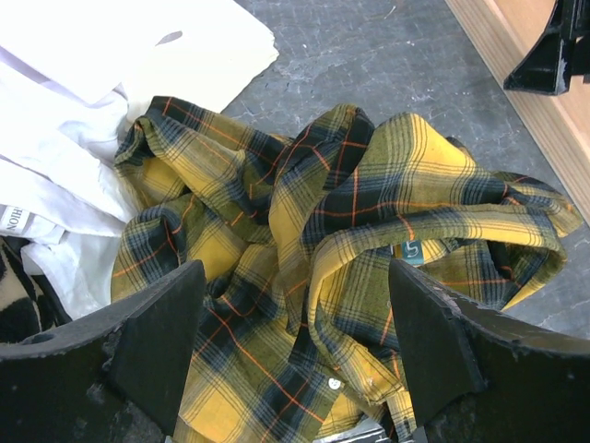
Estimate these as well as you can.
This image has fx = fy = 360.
Q: Depth to the surface at column 489, row 156, please.
A: 0.514 m
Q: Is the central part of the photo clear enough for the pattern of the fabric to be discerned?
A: Yes, the central fabric is sufficiently clear and well lit for its pattern to be discerned.
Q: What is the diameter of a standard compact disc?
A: A standard compact disc has a diameter of 12 centimetres.
Q: Give me the depth of the plaid cloth at column 341, row 232.
A: 0.237 m
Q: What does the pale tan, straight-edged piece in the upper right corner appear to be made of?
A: It appears to be made of wood.
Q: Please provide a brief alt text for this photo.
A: Two dark gripper fingers are positioned over a crumpled plaid garment, with white fabric lying to the left.
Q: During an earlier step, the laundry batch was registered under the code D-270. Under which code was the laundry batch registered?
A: D-270.
Q: From where this photo was taken, how far away is the surface at column 572, row 45?
A: 0.346 m
